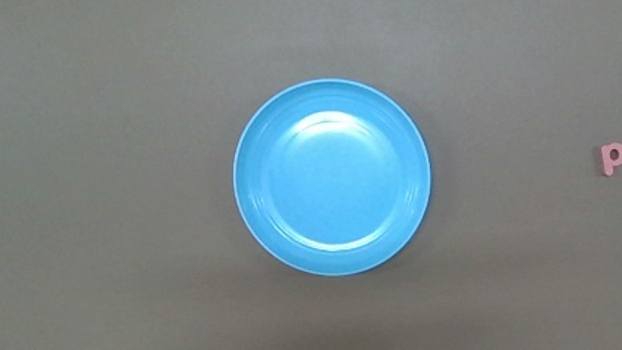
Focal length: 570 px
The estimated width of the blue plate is 19.7 cm.
